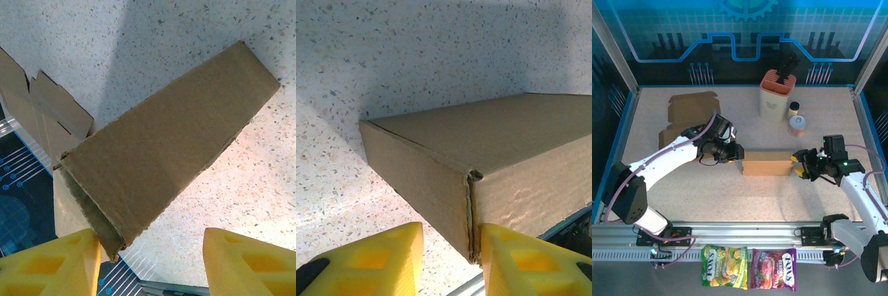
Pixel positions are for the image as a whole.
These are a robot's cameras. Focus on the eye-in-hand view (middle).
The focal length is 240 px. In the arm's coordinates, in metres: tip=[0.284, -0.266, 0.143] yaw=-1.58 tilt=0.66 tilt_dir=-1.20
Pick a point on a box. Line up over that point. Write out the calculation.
Box: pixel (510, 136)
Spot straight below the gripper: (447, 232)
Error right in the picture: about 0.050 m
Error up in the picture: about 0.031 m
Picture right, in the arm's axes = (cos(yaw), sin(yaw)) = (cos(-1.58), sin(-1.58)) = (-0.009, -1.000)
Picture up, in the arm's axes = (-sin(yaw), cos(yaw)) = (1.000, -0.009)
Move = error right * picture right + error up * picture up = 0.050 * (-0.009, -1.000) + 0.031 * (1.000, -0.009) = (0.031, -0.050) m
New position = tip + move = (0.284, -0.266) + (0.031, -0.050) = (0.315, -0.316) m
Length of the move = sqrt(0.031^2 + (-0.050)^2) = 0.059 m
Lined up already (within 0.02 m)? 0.059 >= 0.02, so no
